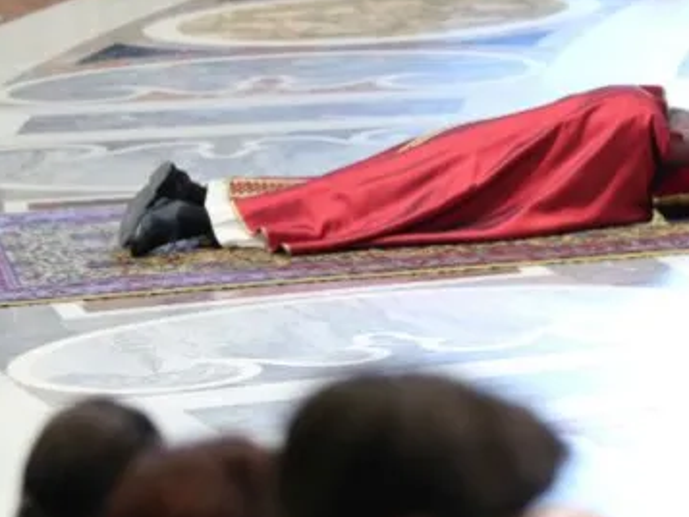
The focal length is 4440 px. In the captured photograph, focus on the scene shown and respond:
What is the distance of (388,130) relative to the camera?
45.3ft

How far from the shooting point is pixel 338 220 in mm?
11268

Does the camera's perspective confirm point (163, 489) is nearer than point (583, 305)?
Yes

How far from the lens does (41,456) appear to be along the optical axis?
12.2ft

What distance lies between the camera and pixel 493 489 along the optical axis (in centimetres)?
287

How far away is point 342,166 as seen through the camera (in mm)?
12757

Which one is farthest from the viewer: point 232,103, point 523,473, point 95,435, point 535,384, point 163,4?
point 163,4

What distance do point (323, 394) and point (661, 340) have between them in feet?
21.8

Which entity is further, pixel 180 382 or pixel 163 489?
pixel 180 382

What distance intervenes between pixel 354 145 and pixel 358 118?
30.3 inches

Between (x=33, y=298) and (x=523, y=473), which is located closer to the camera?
(x=523, y=473)

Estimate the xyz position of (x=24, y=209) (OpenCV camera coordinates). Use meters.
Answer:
(-0.89, -0.14, 12.38)

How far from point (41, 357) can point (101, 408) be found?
5974 millimetres

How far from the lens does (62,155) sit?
13.7 metres

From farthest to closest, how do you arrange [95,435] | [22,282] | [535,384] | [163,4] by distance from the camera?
[163,4]
[22,282]
[535,384]
[95,435]

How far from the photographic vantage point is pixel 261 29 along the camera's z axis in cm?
1776

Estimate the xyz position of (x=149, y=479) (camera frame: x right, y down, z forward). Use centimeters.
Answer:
(-13, 15, 303)

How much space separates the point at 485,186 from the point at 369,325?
4.66 feet

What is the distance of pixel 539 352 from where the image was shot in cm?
947

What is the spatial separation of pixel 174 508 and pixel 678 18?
1425 cm

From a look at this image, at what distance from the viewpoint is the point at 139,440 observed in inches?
145

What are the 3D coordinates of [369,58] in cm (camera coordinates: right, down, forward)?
(9, -73, 1629)

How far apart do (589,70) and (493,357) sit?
6.09m
